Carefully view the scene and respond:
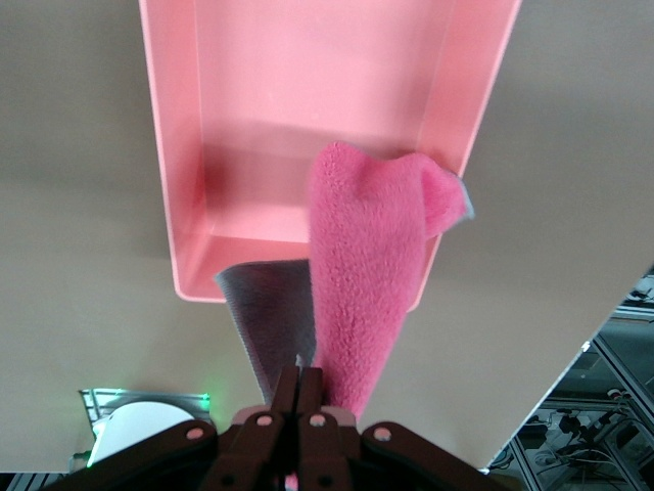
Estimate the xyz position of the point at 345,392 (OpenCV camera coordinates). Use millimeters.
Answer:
(6, 55, 149)

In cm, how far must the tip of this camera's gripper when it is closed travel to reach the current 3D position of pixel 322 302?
3.7

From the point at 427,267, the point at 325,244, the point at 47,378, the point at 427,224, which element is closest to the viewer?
the point at 325,244

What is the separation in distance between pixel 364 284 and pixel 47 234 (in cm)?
44.0

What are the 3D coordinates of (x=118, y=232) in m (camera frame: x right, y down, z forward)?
(-0.243, -0.017, 0.452)

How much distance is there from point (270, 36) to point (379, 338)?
300 millimetres

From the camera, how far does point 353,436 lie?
11.6 cm

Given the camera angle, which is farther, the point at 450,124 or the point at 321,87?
the point at 321,87

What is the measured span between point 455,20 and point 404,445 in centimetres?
35.5

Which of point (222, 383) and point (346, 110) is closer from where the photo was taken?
point (346, 110)

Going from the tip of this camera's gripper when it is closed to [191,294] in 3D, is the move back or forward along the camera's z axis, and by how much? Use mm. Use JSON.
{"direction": "forward", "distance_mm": 220}

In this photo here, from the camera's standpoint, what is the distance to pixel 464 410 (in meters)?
0.701

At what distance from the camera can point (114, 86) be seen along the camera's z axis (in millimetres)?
364

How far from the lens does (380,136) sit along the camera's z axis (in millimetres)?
405

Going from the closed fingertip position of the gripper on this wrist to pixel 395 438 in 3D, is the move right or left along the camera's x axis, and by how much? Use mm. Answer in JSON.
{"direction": "right", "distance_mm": 29}

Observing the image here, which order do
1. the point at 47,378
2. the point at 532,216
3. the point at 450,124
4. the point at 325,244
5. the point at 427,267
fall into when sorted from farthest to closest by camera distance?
1. the point at 47,378
2. the point at 532,216
3. the point at 427,267
4. the point at 450,124
5. the point at 325,244

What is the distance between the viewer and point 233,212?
445mm

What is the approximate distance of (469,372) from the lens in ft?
2.097

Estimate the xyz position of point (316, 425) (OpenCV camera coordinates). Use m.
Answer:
(-0.004, 0.052, 0.115)

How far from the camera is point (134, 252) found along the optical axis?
0.469 m

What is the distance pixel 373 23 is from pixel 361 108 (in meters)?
0.075

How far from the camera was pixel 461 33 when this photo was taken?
12.92 inches

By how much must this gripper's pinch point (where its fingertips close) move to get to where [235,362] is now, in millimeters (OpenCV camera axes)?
(-130, 113, 428)

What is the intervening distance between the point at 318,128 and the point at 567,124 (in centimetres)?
26.1

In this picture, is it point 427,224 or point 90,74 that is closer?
point 427,224

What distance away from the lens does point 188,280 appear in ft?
1.288

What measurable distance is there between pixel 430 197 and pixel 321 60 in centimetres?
17.6
